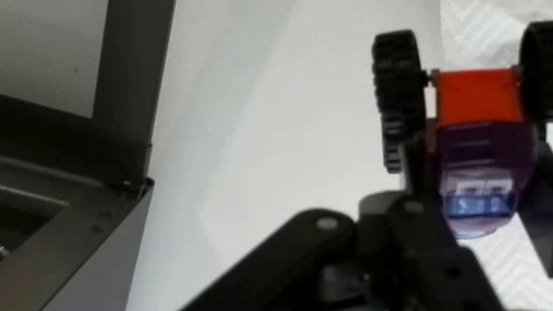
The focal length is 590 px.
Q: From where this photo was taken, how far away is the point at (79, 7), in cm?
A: 27.3 cm
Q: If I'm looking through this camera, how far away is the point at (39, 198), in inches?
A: 11.3 in
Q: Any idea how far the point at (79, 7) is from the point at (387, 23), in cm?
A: 14.4 cm
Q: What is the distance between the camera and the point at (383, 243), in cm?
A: 12.2 cm
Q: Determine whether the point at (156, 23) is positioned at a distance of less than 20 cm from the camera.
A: no
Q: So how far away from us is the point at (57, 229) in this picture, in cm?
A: 26.1 cm
